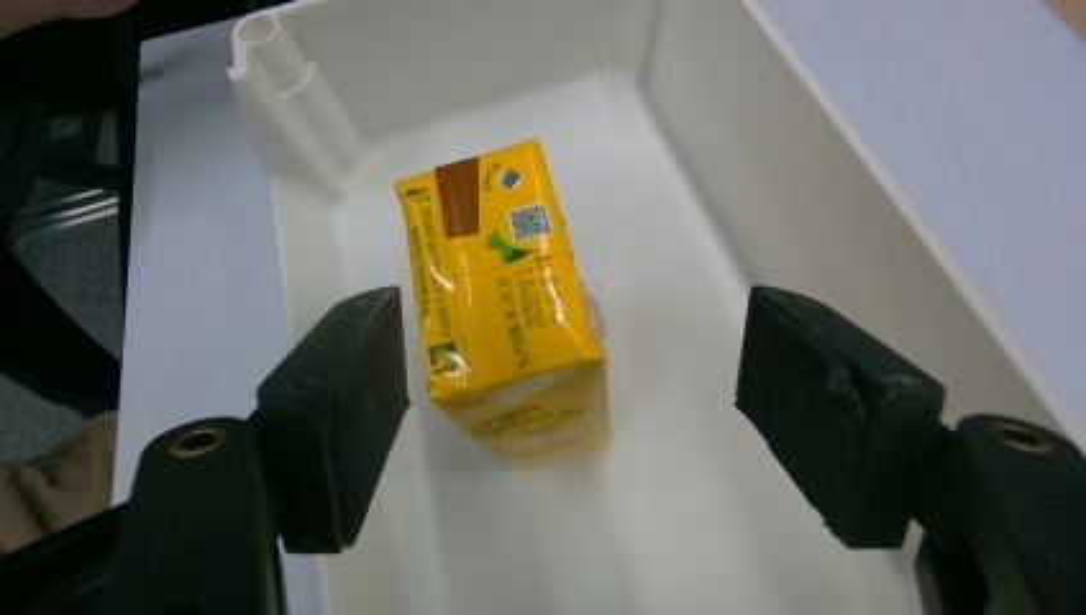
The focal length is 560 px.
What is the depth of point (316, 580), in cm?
20.8
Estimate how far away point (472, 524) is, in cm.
20.9
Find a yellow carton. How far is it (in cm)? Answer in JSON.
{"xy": [513, 354], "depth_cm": 12.2}
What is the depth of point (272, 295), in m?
0.263
